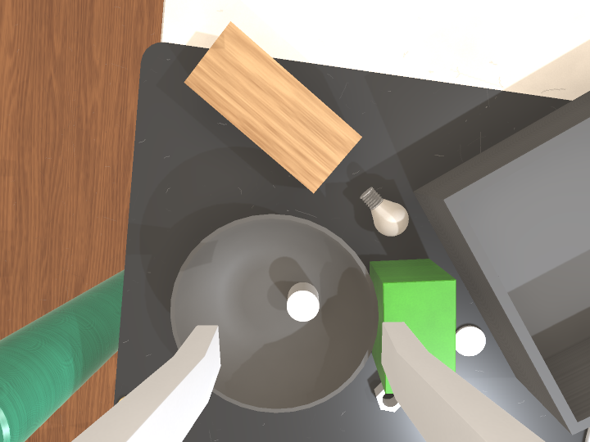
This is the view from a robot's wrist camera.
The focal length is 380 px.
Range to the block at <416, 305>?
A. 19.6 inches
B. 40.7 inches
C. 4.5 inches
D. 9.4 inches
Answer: D.
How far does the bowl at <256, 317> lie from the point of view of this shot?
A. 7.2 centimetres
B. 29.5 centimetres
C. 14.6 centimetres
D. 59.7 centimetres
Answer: B.
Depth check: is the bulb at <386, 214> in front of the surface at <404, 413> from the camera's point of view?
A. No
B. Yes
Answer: B.
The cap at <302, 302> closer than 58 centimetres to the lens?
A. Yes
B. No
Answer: A.
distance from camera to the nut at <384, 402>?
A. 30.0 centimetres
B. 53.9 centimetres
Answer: A.
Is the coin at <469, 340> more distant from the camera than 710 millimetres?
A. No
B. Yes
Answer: A.
